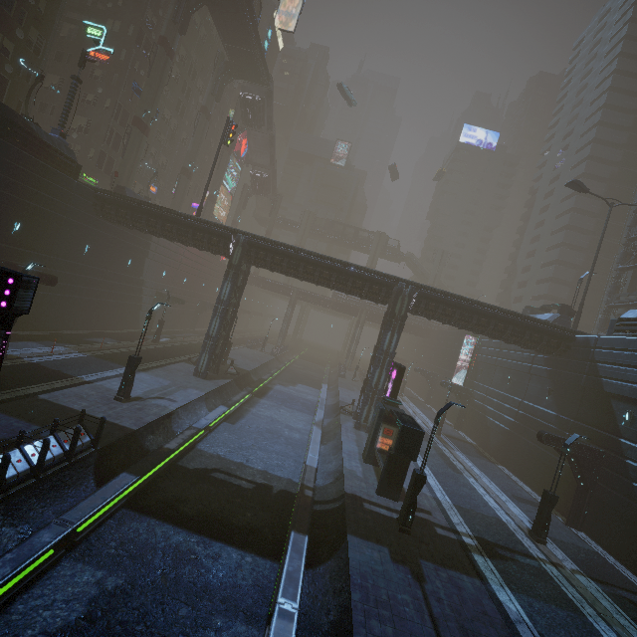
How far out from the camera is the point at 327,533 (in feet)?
41.5

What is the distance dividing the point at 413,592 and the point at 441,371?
41149 mm

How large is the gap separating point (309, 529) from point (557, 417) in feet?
68.4

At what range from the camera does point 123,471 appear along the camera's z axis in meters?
12.0

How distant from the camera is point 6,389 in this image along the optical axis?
573 inches

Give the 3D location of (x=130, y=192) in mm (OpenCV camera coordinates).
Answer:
(-18344, -12310, 31141)

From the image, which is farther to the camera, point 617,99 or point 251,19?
point 617,99

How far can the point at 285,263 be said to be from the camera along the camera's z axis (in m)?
24.9

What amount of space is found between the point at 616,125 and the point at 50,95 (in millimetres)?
81181

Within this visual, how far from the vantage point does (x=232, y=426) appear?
21.0 meters

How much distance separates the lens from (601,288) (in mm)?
52219

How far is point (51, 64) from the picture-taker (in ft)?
116

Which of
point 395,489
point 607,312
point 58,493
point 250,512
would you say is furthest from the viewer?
point 607,312

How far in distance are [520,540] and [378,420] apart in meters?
8.48

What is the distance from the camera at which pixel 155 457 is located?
13539 mm

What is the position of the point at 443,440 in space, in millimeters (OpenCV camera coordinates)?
(11723, 11443, 29891)

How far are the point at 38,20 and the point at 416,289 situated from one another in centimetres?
4054

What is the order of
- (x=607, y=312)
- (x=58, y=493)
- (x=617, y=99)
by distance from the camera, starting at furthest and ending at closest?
(x=617, y=99) → (x=607, y=312) → (x=58, y=493)

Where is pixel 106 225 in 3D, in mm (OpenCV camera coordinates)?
(-18733, -8204, 28078)

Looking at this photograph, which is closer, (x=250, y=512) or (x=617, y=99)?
(x=250, y=512)

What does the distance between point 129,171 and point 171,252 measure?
941 cm

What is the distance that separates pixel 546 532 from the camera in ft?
51.2

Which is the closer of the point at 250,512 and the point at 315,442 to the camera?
the point at 250,512
